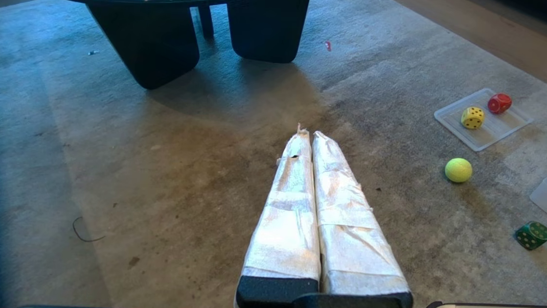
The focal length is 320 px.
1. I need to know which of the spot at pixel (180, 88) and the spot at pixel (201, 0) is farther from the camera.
the spot at pixel (180, 88)
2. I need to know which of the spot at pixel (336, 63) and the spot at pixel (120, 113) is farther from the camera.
the spot at pixel (336, 63)
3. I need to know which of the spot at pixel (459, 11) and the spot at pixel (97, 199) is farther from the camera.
the spot at pixel (459, 11)
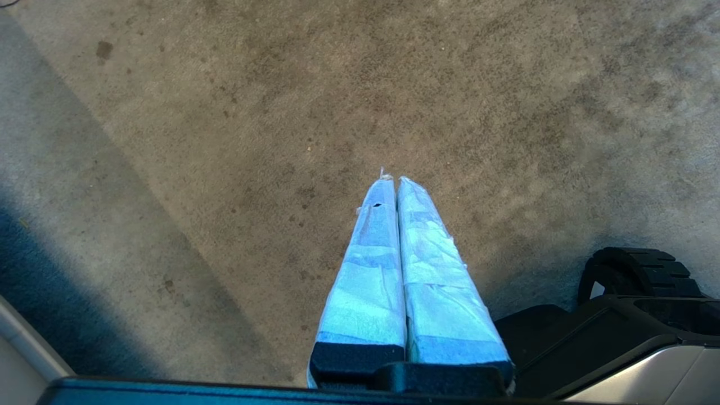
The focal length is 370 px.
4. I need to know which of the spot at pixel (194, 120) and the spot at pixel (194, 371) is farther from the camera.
the spot at pixel (194, 371)
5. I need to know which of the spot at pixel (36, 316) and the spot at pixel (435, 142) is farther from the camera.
the spot at pixel (36, 316)
